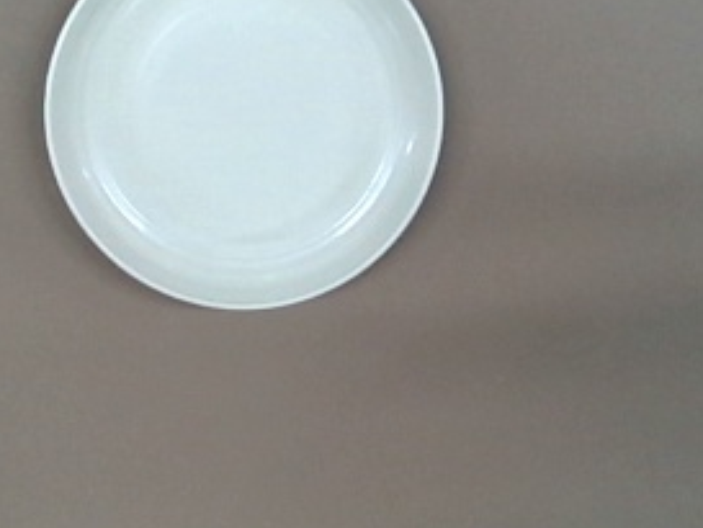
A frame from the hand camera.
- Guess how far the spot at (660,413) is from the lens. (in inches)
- 23.1 inches
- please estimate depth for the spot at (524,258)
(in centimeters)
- 55.4 centimeters
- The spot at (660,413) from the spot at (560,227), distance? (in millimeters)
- 128 millimeters
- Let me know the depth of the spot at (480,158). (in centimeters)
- 53.6 centimeters
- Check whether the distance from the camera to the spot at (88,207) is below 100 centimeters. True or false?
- true
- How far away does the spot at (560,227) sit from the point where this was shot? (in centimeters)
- 55.2 centimeters
